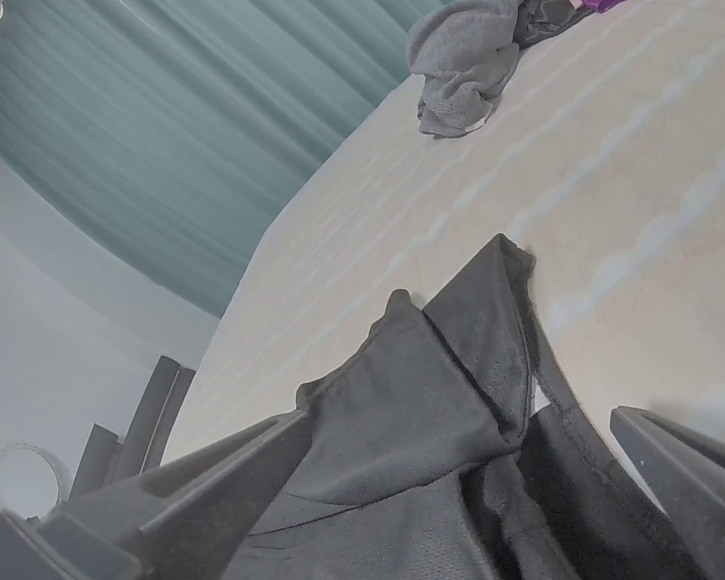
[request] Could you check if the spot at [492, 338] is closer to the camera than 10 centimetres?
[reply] Nope.
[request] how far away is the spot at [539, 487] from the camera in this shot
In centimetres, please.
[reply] Approx. 10.0 centimetres.
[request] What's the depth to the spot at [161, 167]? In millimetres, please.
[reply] Approx. 1857 millimetres.
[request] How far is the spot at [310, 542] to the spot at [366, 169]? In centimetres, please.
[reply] Approx. 60.7 centimetres.
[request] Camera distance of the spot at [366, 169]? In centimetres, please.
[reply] Approx. 64.4 centimetres.
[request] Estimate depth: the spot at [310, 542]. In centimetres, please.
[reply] Approx. 18.1 centimetres.
